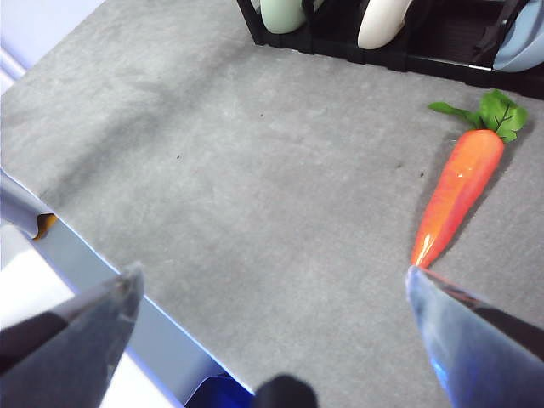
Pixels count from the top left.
- fingertip-to-carrot seen at (x=473, y=161) lateral offset: Right 6.6 inches.
- forward gap from the jaw tips along the approach axis to the carrot seen at (x=473, y=161): 8.0 inches.
